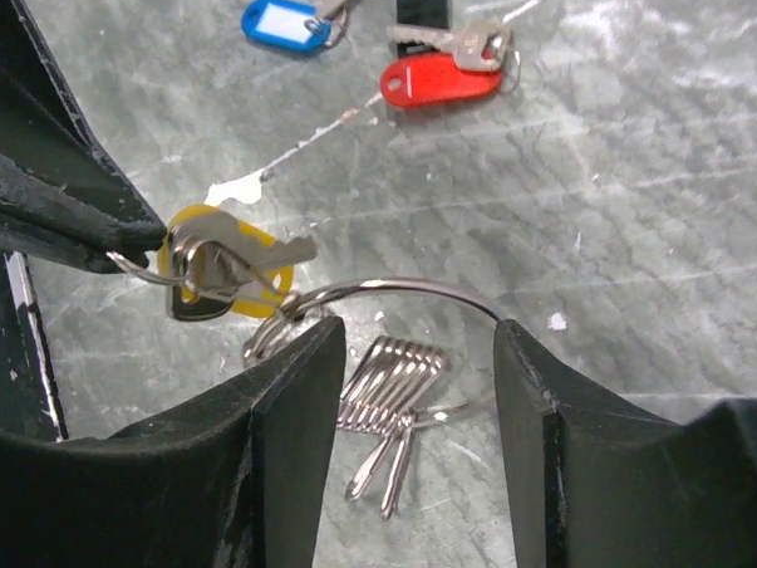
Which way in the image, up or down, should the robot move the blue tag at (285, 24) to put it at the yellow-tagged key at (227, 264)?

down

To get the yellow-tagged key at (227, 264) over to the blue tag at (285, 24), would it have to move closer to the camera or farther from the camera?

farther

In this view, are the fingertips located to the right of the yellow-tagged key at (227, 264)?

Yes

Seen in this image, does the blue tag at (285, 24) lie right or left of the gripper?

left

